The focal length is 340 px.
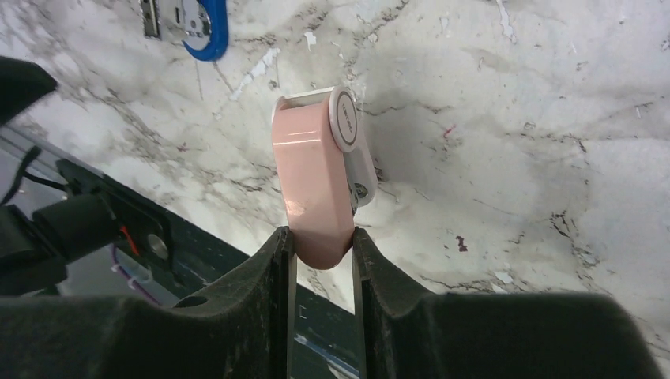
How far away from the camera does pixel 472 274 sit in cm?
18.3

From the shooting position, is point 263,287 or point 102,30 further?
point 102,30

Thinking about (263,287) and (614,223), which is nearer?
(263,287)

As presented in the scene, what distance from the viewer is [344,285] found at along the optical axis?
0.240m

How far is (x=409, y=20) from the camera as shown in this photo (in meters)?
0.148

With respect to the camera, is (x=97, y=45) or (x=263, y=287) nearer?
(x=263, y=287)

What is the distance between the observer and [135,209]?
1.142 feet

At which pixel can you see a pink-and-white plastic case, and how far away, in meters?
(312, 158), 0.121 meters

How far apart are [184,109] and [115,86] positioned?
87 millimetres

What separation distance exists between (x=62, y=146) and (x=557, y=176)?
490 mm

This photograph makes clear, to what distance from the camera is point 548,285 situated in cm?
16.3

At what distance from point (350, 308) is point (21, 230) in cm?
29.5

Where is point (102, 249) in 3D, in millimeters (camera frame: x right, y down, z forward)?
(-314, 78, 454)

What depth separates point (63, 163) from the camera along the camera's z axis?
40.4 centimetres

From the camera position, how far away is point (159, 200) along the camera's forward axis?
32.8 centimetres

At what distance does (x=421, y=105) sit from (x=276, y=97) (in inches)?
3.45

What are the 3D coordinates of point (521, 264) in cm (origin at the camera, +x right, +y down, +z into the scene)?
(9.0, 3.6, 16.6)

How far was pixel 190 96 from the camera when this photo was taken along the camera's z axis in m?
0.243
